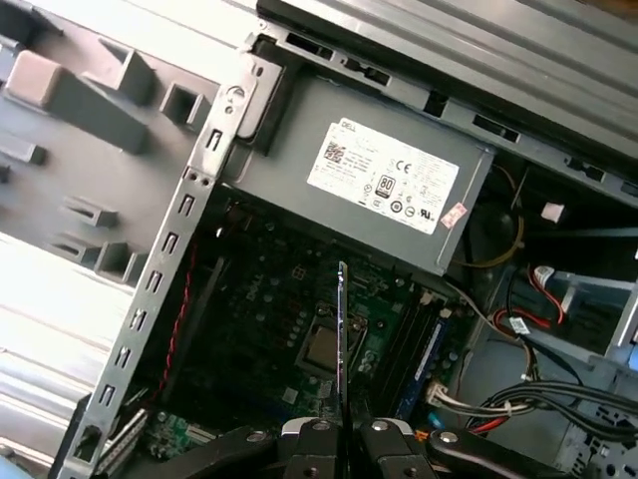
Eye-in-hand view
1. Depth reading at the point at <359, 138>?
22.5cm
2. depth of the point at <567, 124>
21.2cm
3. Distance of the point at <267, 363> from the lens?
36.7cm
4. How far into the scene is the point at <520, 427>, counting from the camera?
39.6cm
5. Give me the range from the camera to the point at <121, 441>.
30.1cm
